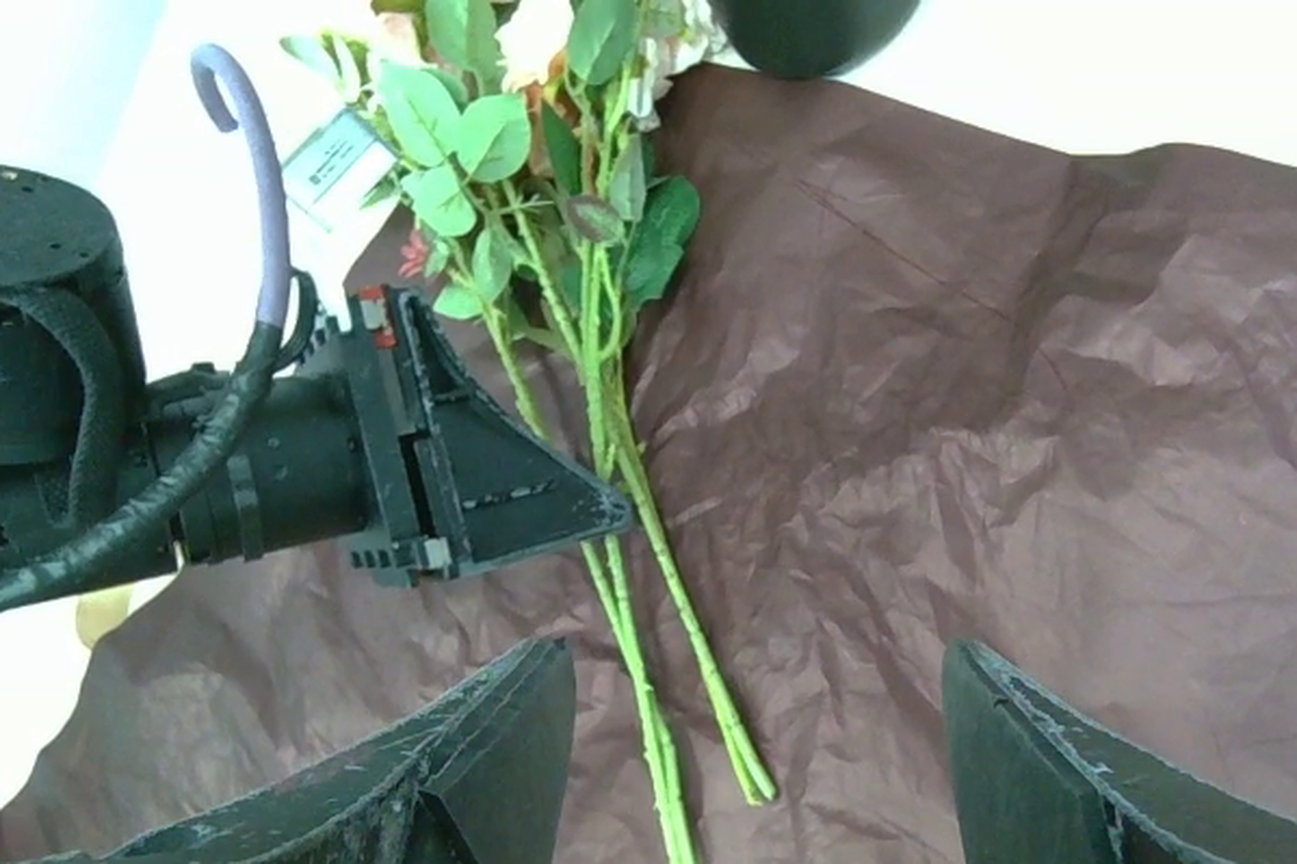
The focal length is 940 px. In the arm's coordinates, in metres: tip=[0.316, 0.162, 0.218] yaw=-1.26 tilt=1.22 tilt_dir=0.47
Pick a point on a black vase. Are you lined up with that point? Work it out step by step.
Black vase: at (784, 42)
Where the gripper would land if lowered vertically: (991, 754)
Error right in the image ≈ -0.060 m
Error up in the image ≈ 0.304 m
Image right, in the arm's axes = (cos(yaw), sin(yaw)) = (cos(-1.26), sin(-1.26)) = (0.306, -0.952)
Image up, in the arm's axes = (-sin(yaw), cos(yaw)) = (0.952, 0.306)
Move = error right · image right + error up · image up = -0.060 · (0.306, -0.952) + 0.304 · (0.952, 0.306) = (0.271, 0.150) m
Goal = tip + move = (0.316, 0.162) + (0.271, 0.150) = (0.587, 0.312) m
Length of the move = √(0.271² + 0.150²) = 0.310 m
Lined up (within 0.02 m)? 0.310 ≥ 0.02, so no
